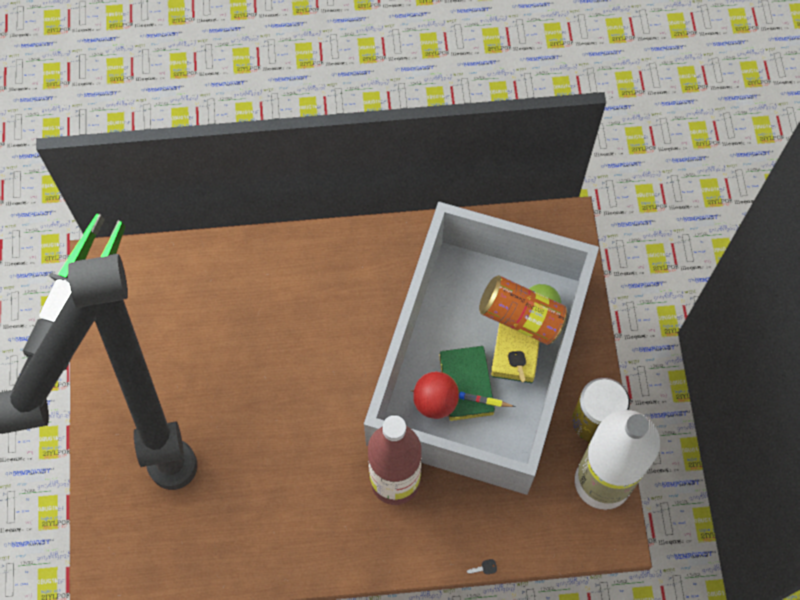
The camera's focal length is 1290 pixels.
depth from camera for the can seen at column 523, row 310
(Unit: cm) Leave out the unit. 194
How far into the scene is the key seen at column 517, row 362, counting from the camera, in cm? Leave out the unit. 197
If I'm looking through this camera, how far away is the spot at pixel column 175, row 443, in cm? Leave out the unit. 185
